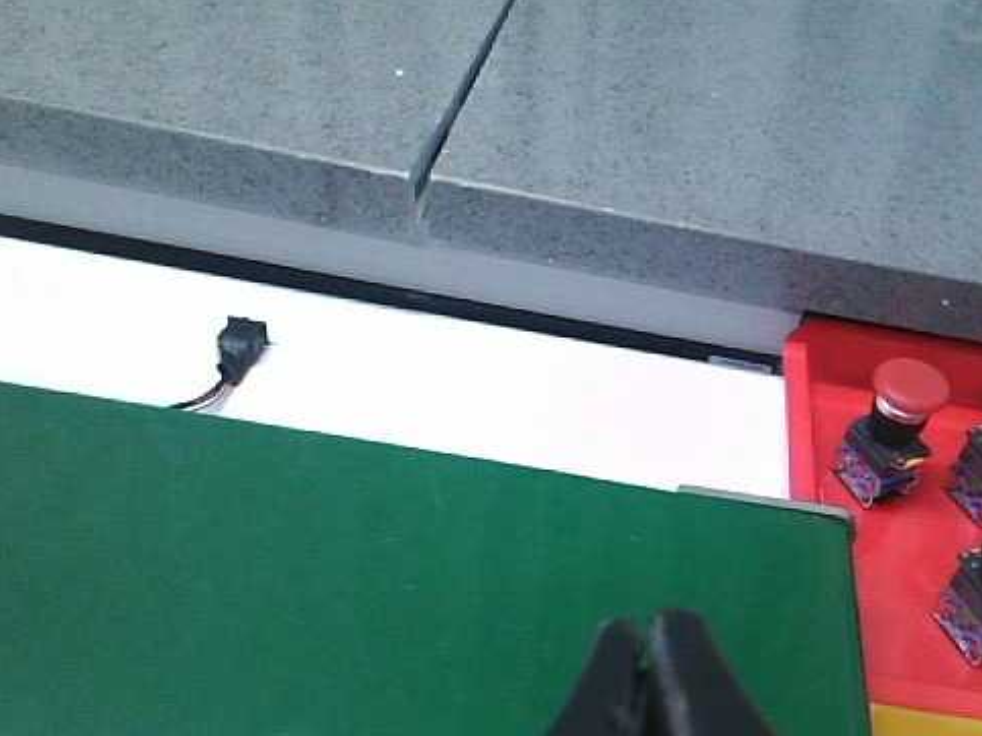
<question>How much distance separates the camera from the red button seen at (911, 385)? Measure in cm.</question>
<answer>49.0 centimetres.</answer>
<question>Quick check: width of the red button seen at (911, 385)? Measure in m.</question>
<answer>0.036 metres.</answer>
